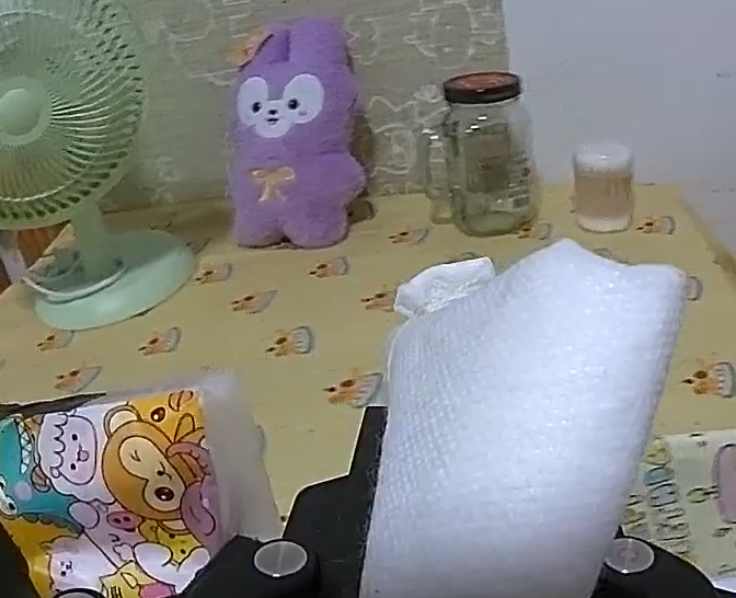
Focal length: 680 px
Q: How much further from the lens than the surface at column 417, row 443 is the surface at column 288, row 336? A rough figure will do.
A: About 18 inches further away.
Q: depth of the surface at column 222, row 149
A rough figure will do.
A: It's about 29 inches away.
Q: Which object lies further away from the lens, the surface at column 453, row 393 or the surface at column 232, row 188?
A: The surface at column 232, row 188 is more distant.
